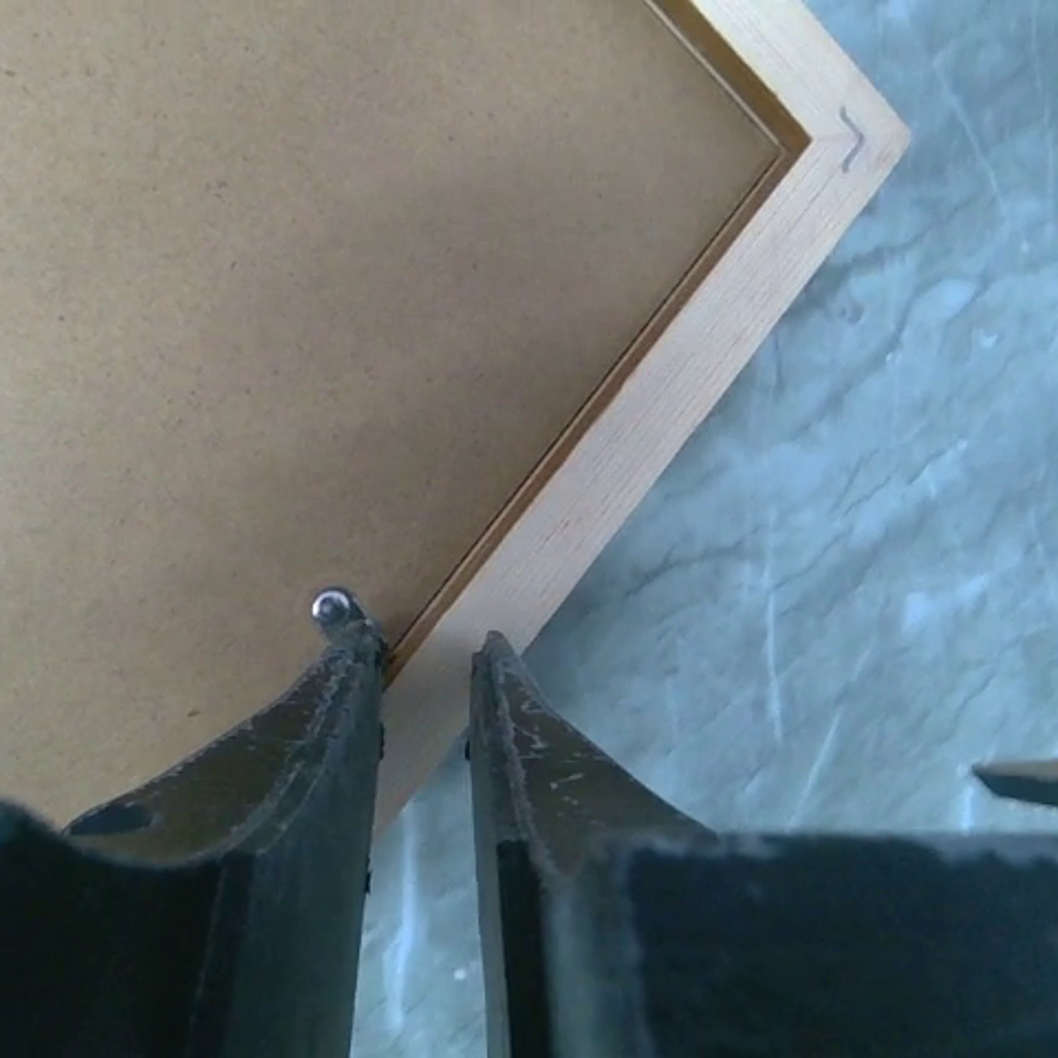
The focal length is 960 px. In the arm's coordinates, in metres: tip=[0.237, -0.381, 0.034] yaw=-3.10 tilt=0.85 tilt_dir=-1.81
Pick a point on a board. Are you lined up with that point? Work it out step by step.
Board: at (109, 318)
Where the gripper would land if it went straight down: (418, 639)
Error right in the picture ~ -0.046 m
Error up in the picture ~ 0.050 m
Picture right, in the arm's axes = (cos(yaw), sin(yaw)) = (cos(-3.10), sin(-3.10)) = (-0.999, -0.042)
Picture up, in the arm's axes = (-sin(yaw), cos(yaw)) = (0.042, -0.999)
Move = error right * picture right + error up * picture up = -0.046 * (-0.999, -0.042) + 0.050 * (0.042, -0.999) = (0.048, -0.048) m
New position = tip + move = (0.237, -0.381) + (0.048, -0.048) = (0.285, -0.429) m
Distance to move = sqrt(0.048**2 + (-0.048)**2) = 0.068 m
Lined up (within 0.02 m)? 0.068 >= 0.02, so no
